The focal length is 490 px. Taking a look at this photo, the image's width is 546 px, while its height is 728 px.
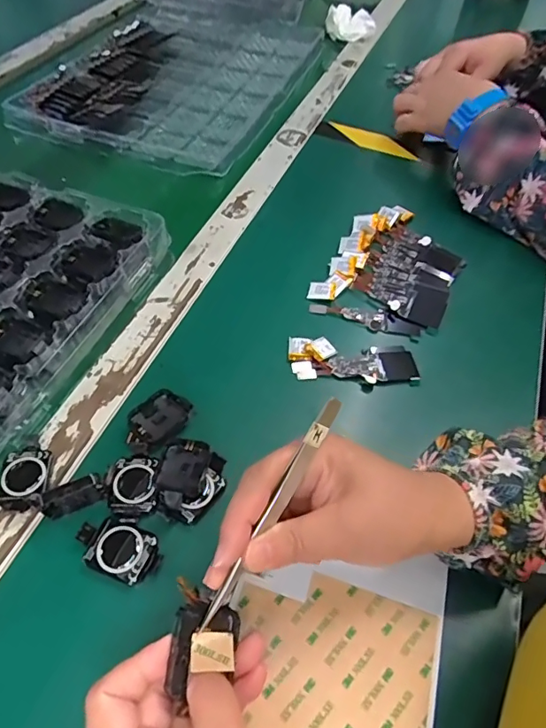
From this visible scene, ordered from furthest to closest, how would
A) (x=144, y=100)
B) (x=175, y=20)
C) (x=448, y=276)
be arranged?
1. (x=175, y=20)
2. (x=144, y=100)
3. (x=448, y=276)

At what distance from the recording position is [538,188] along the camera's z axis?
494 mm

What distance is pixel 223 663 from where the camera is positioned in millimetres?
231

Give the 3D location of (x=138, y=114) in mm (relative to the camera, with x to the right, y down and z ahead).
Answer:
(-175, -324, 641)

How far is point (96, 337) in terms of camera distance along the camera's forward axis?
0.411 m

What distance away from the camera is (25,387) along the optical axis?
0.355 m

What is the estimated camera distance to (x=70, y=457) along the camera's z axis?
0.349m

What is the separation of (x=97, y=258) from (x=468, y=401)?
35.0 centimetres

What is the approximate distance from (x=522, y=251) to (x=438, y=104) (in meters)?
0.207

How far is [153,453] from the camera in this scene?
1.140 feet

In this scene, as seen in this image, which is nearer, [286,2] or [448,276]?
[448,276]

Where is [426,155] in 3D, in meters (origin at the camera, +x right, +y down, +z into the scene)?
(0.188, -0.255, 0.613)

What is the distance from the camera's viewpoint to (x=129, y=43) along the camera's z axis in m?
0.762

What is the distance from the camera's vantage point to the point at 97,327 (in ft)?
1.359

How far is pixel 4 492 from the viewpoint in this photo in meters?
0.322

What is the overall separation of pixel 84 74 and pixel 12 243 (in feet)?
1.269

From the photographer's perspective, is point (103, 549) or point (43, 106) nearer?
point (103, 549)

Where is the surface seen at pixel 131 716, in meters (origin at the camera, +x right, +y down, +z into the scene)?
(-0.061, 0.153, 0.211)

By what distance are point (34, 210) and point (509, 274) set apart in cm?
47.4

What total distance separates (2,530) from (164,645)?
0.150 metres

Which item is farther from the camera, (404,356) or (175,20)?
(175,20)

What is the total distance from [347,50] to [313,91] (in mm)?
163

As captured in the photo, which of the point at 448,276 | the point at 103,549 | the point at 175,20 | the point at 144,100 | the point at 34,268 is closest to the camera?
the point at 103,549
